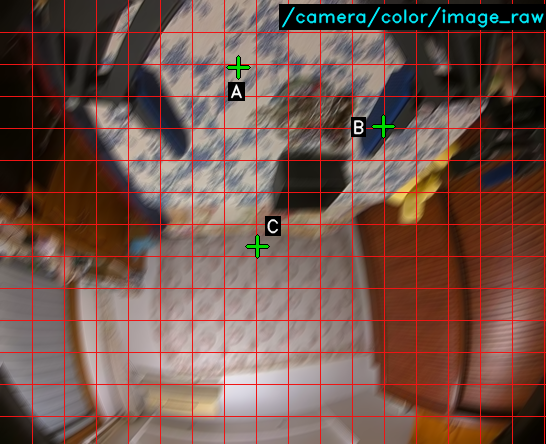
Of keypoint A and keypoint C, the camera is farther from keypoint C.
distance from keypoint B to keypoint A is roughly 0.197 meters
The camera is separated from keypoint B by 0.084 meters.
